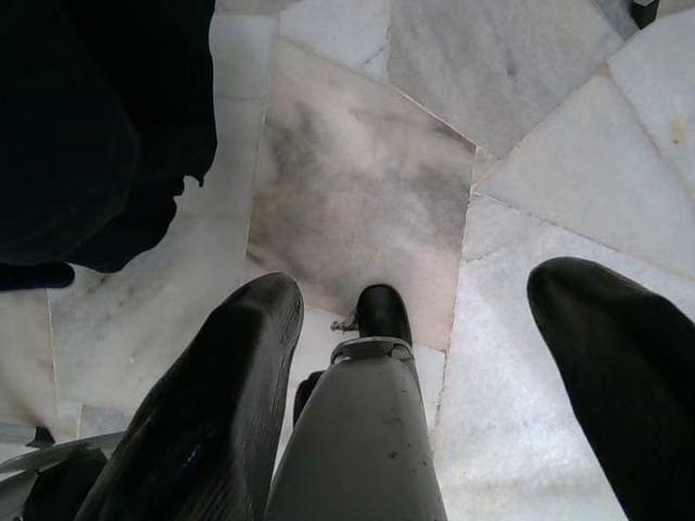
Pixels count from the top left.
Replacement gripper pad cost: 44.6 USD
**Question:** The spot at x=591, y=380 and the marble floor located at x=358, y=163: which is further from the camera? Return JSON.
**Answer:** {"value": "marble floor located at x=358, y=163"}

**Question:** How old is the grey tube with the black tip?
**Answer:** I can't tell its age from a photo.

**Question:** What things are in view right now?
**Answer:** I can see a stone-slab floor, dark fabric, two dark finger-like shapes and a grey tube with a black tip.

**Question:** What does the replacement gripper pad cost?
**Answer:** 44.6 USD

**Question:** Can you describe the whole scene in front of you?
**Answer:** I'm looking down at a pale floor of irregular stone slabs with grey veining. Two dark, rounded finger-like shapes reach in from the bottom, with a grey tube ending in a black tip between them. Dark fabric hangs in the upper left corner.

